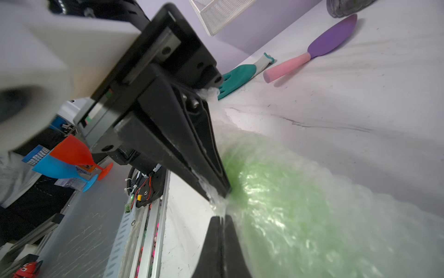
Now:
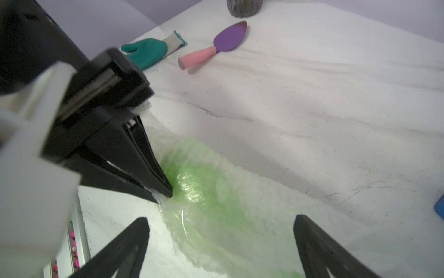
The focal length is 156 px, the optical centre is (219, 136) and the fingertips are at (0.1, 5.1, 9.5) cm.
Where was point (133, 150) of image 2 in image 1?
[180, 115]
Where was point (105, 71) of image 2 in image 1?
[164, 30]
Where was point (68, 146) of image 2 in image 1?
[124, 101]
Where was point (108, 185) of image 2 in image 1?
[156, 155]
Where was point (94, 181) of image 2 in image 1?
[144, 145]
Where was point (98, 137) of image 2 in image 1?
[149, 93]
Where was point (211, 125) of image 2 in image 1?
[299, 136]
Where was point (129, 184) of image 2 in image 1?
[176, 161]
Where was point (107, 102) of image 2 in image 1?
[165, 67]
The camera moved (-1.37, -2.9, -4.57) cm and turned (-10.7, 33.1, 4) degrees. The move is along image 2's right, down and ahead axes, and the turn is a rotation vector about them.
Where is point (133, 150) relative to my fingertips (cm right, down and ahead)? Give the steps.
Match in image 1: (180, 115)
Lens distortion: small
Corrected for the turn = (180, 115) rotated by (10.7, -33.1, -4) degrees = (40, 75)
Shift in x = 40 - 133 = -93 px
Pixels from centre = 40 - 219 = -179 px
Depth = (focal length * move right - pixels from centre * move ahead) / shift = (156 * (-1.37) - (-179) * (-4.57)) / (-93) = (-213.72 - 818.03) / (-93) = -1031.75 / (-93) = 11.1 cm
Right of the camera = (x - centre x) * depth / focal length = (133 - 219) * 11.1 / 156 = -6.1 cm
Down from the camera = (y - centre y) * depth / focal length = (150 - 136) * 11.1 / 156 = 1.0 cm
From the fingertips = (right, down, depth) - fingertips = (-6.1, 1.0, 11.1) - (0.1, 5.1, 9.5) = (-6.2, -4.1, 1.6) cm
Between the fingers? no
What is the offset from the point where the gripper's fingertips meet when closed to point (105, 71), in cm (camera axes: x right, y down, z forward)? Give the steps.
Match in image 1: (164, 30)
Lens distortion: small
Corrected for the turn = (164, 30) rotated by (10.7, -33.1, -4) degrees = (-47, -108)
Shift in y = -108 - 71 = -179 px
Pixels from centre = -108 - 136 = -244 px
Depth = (focal length * move down - pixels from centre * move ahead) / shift = (156 * (-2.9) - (-244) * (-4.57)) / (-179) = (-452.4 - 1115.08) / (-179) = -1567.48 / (-179) = 8.8 cm
Right of the camera ~ -6.4 cm
Down from the camera ~ -3.4 cm
From the fingertips = (right, down, depth) - fingertips = (-6.4, -3.4, 8.8) - (0.1, 5.1, 9.5) = (-6.5, -8.5, -0.7) cm
Between the fingers? no
